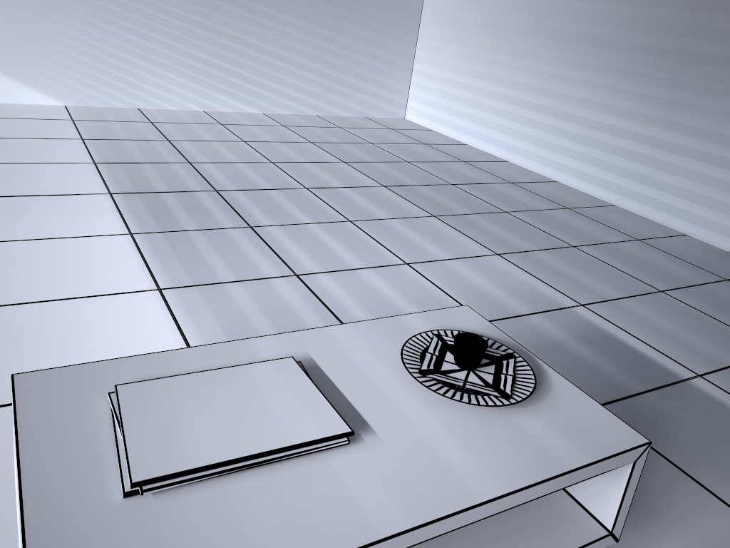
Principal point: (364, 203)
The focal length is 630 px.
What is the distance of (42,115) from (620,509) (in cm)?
494

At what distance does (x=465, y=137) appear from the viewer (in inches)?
249

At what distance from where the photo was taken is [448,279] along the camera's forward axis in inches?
119

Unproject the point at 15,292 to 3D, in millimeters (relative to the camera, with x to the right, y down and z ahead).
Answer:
(-1310, 330, 2353)

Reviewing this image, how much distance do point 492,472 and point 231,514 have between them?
498 millimetres

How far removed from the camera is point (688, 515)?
1726 mm

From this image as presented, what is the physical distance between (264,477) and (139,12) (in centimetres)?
518

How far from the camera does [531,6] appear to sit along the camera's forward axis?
548 centimetres

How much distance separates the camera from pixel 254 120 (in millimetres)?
5928

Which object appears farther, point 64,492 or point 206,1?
point 206,1

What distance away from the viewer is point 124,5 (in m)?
5.39

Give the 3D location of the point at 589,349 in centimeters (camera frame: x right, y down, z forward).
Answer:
(92, 59, 256)

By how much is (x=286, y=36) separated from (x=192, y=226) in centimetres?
347

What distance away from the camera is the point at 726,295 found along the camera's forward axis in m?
3.35

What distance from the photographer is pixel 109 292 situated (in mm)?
2447

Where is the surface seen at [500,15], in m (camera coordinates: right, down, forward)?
(1.25, -1.75, 5.82)

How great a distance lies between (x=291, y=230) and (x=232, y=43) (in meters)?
3.20

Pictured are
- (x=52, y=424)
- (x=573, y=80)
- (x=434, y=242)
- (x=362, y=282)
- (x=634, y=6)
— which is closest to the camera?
(x=52, y=424)

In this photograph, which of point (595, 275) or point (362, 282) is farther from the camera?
point (595, 275)

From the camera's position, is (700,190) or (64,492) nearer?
(64,492)

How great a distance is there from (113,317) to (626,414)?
1838 mm

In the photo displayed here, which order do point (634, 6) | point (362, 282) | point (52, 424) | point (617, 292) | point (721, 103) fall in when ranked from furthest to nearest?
point (634, 6)
point (721, 103)
point (617, 292)
point (362, 282)
point (52, 424)

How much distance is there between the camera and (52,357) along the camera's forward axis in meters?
2.00
